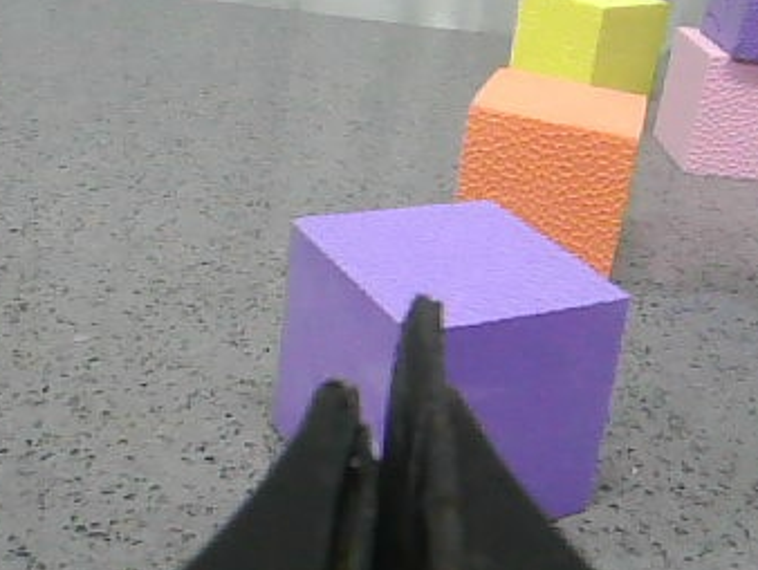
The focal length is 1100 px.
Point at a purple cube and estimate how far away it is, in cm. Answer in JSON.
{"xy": [534, 317], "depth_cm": 23.8}
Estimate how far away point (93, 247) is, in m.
0.378
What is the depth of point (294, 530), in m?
0.086
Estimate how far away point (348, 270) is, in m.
0.247
